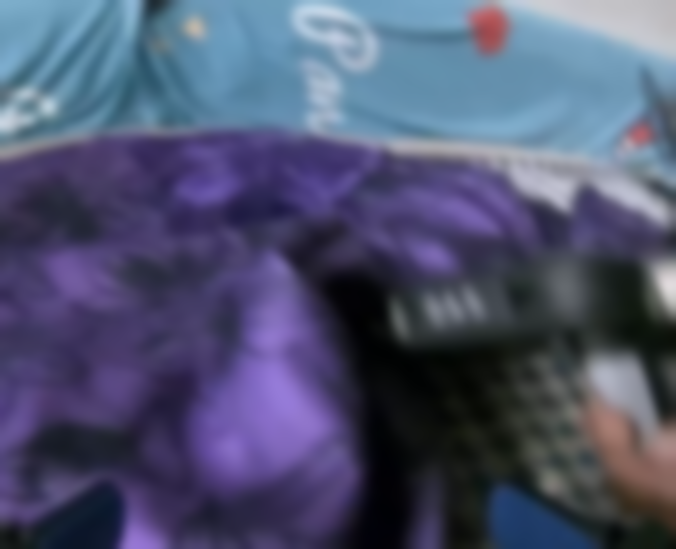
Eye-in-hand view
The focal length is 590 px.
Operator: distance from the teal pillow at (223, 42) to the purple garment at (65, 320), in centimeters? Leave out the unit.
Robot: 30.8
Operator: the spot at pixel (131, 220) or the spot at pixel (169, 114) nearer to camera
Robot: spot at pixel (131, 220)
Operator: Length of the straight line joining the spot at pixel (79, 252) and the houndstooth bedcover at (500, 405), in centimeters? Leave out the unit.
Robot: 23.9
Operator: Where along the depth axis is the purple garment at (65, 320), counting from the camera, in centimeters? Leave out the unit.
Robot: 26.6
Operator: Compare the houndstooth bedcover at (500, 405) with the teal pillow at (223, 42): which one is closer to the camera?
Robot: houndstooth bedcover
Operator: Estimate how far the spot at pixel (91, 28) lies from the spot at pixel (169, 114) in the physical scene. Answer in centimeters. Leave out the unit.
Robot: 10.4
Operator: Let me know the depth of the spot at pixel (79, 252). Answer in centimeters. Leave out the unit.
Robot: 30.1
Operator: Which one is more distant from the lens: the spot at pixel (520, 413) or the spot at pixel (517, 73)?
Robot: spot at pixel (517, 73)
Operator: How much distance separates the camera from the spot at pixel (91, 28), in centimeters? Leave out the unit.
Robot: 42.7
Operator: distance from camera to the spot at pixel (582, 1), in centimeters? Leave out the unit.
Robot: 68.4
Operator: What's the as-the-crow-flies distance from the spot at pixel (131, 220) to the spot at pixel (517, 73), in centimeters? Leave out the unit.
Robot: 45.9
